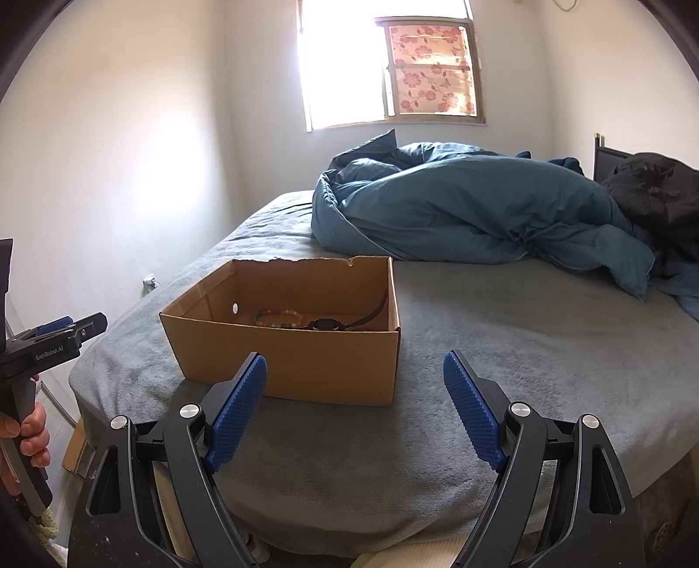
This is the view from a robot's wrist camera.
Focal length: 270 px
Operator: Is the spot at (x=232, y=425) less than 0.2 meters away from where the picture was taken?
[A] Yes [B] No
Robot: A
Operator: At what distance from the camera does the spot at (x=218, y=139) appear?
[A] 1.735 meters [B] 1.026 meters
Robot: A
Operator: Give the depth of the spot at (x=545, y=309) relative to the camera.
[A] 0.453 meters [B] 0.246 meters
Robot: A
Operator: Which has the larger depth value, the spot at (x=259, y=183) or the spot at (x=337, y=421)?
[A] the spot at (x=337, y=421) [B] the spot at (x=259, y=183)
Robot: B
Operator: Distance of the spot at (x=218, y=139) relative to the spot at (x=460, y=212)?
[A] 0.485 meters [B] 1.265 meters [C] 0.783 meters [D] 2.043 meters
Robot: D
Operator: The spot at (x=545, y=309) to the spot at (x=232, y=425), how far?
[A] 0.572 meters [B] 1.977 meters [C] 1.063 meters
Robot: A
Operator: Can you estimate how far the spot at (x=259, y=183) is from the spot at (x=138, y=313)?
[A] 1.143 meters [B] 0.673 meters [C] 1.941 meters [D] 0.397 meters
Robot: C
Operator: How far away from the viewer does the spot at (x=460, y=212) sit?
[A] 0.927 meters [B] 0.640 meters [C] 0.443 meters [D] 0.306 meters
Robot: B
